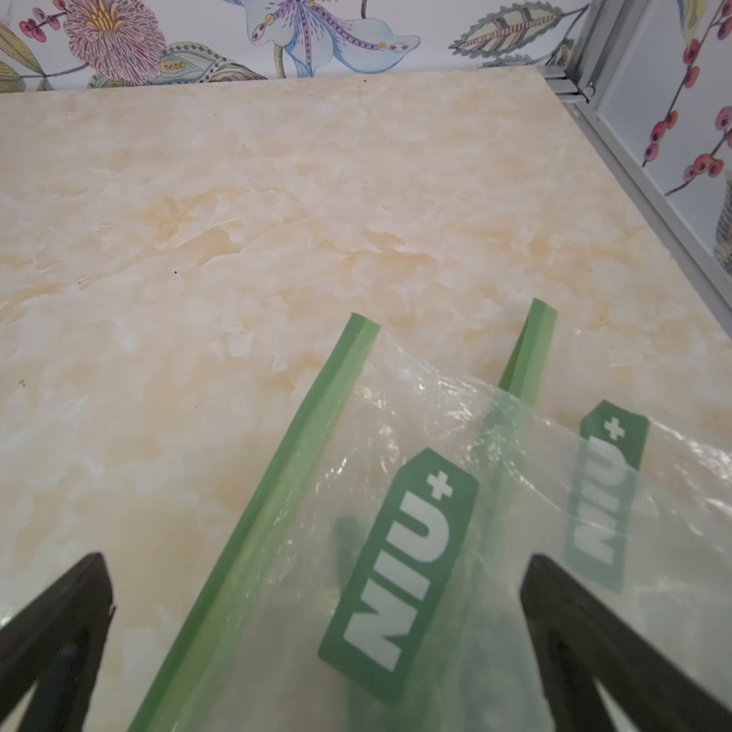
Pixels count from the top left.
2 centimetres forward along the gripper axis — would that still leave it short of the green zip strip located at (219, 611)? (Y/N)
Y
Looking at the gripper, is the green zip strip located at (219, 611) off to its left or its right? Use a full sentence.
In this image, the green zip strip located at (219, 611) sits on the gripper's left.
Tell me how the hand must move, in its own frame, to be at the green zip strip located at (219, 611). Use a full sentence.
The fingertips will meet the green zip strip located at (219, 611) after a gripper-frame move of 3.9 centimetres left, 6.4 centimetres down and 3.4 centimetres forward.
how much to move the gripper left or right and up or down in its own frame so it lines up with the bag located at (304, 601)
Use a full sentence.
Aligning the claw with the bag located at (304, 601) in the gripper's frame takes 0.7 centimetres left and 6.2 centimetres down.
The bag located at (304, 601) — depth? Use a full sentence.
The camera sees the bag located at (304, 601) at a depth of 15.6 centimetres.
